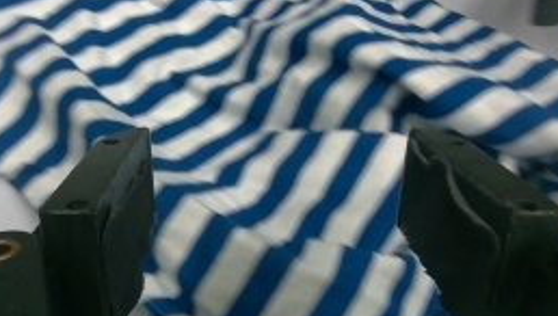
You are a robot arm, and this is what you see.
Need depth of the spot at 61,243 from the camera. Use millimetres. 70
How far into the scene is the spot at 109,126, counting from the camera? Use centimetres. 16.7
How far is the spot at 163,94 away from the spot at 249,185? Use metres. 0.056
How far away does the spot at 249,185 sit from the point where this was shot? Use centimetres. 18.2
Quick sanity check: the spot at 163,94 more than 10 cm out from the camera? yes
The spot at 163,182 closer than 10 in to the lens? yes
